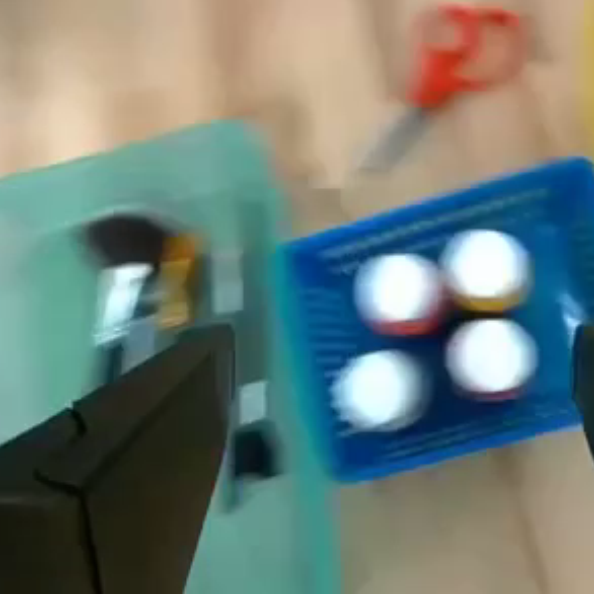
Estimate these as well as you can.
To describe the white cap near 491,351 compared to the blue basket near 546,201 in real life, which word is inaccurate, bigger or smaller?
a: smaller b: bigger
b

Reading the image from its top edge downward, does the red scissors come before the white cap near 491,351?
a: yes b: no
a

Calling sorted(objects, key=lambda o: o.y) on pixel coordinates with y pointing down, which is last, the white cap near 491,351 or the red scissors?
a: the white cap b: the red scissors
a

